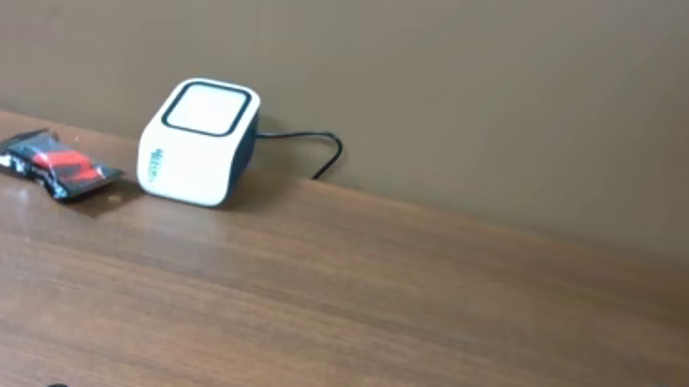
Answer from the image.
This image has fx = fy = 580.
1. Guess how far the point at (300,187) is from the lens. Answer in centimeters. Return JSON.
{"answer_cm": 62.8}
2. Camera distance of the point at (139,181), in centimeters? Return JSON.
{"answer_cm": 57.9}
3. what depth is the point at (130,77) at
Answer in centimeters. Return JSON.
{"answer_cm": 66.3}
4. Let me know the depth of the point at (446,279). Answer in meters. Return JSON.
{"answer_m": 0.503}
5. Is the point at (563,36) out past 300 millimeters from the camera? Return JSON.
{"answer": true}
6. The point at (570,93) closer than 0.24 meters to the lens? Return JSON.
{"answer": false}
